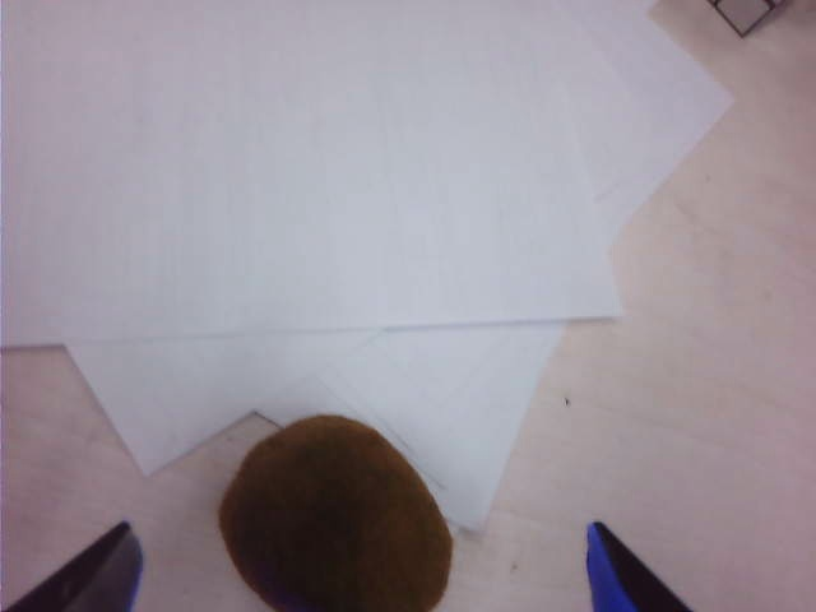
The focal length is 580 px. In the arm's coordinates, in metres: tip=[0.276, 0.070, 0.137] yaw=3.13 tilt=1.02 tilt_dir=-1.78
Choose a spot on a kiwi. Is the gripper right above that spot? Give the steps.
Kiwi: pixel (334, 515)
Going straight down, the gripper lands at: (308, 546)
Error right in the image ≈ 0.006 m
Error up in the image ≈ 0.007 m
Image right, in the arm's axes = (cos(yaw), sin(yaw)) = (cos(3.13), sin(3.13)) = (-1.000, 0.012)
Image up, in the arm's axes = (-sin(yaw), cos(yaw)) = (-0.012, -1.000)
Move = error right * image right + error up * image up = 0.006 * (-1.000, 0.012) + 0.007 * (-0.012, -1.000) = (-0.006, -0.007) m
Target = tip + move = (0.276, 0.070) + (-0.006, -0.007) = (0.270, 0.063) m
Length of the move = sqrt((-0.006)^2 + (-0.007)^2) = 0.009 m
Lined up (within 0.02 m)? 0.009 < 0.02, so yes
